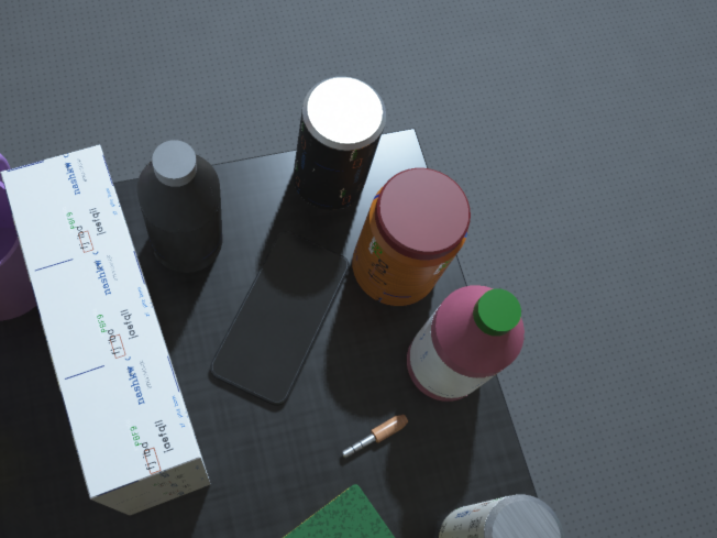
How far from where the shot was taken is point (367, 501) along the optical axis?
614 millimetres

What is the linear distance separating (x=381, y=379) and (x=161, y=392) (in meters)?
0.245

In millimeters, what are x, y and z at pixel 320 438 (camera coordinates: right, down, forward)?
(-31, 137, 651)

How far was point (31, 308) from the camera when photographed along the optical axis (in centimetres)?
65.2

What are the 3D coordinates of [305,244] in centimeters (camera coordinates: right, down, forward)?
(-4.7, -2.1, 69.7)

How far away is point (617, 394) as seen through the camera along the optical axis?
1409 millimetres

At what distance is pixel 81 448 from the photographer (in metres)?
0.455

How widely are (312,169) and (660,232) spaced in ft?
3.499

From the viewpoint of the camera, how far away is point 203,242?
633 millimetres

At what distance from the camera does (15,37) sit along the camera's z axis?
148.2 centimetres

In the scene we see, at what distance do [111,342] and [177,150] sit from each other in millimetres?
151

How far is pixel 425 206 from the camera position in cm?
59.6

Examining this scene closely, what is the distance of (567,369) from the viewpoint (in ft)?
4.633

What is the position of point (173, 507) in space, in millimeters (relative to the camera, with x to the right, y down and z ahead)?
(-143, 184, 618)

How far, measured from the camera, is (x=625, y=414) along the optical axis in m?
1.399

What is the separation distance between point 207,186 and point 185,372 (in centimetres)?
16.4
